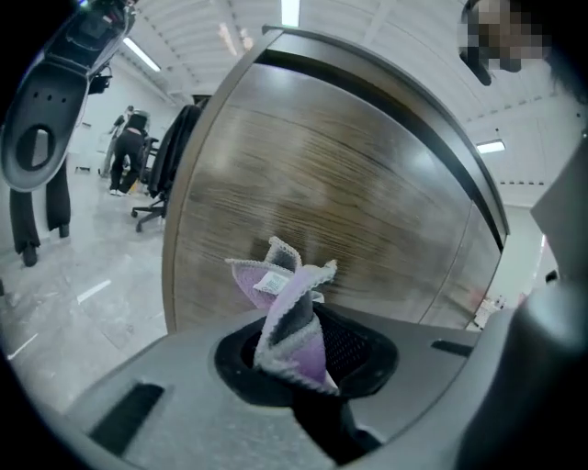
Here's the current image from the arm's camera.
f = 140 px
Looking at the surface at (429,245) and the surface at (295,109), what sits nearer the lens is the surface at (295,109).
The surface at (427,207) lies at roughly 21.9 centimetres from the camera.
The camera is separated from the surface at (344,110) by 19.0 centimetres.
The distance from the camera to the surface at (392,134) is 19.9 centimetres.
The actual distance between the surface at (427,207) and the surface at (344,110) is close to 24.1 centimetres.
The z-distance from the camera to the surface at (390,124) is 19.6 centimetres.
